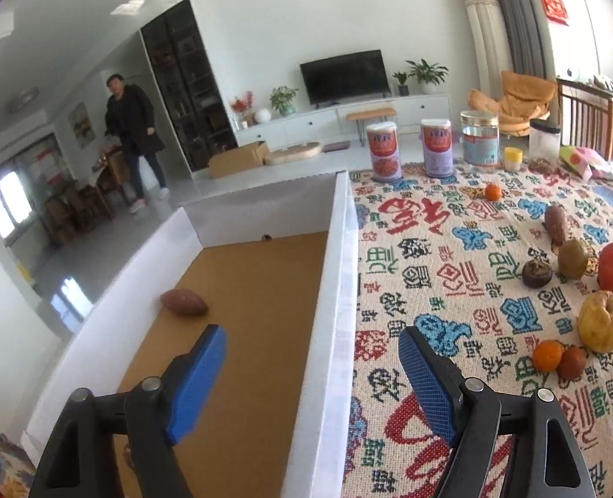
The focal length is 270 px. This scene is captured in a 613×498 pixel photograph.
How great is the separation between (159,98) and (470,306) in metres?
3.718

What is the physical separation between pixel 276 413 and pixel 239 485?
81 millimetres

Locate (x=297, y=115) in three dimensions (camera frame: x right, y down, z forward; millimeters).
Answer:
(-104, -1415, 2637)

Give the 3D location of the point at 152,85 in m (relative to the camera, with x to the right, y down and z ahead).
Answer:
(-2.024, -2.166, 2.671)

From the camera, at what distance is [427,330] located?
0.251 meters

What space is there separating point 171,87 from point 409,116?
2.794 m

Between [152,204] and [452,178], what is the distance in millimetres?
3446

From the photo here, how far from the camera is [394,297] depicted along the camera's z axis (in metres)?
0.300

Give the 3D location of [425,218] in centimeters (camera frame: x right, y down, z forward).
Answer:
(19.2, -5.0, 40.8)

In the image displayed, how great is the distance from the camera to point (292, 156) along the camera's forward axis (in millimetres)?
2564

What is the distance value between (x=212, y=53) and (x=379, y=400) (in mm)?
3405

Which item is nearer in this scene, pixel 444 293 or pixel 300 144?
pixel 444 293

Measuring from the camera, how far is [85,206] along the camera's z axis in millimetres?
3169

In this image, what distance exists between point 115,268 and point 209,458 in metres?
2.329

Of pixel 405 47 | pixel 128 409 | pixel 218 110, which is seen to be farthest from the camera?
pixel 218 110

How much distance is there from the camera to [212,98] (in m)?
2.655

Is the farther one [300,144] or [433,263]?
[300,144]

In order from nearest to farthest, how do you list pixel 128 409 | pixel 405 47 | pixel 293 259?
pixel 128 409 < pixel 293 259 < pixel 405 47

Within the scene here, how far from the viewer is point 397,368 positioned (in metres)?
0.229

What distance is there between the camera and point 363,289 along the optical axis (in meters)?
0.325

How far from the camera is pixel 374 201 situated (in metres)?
0.488

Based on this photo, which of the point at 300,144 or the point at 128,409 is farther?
the point at 300,144

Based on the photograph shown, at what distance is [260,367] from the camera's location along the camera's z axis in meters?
0.265
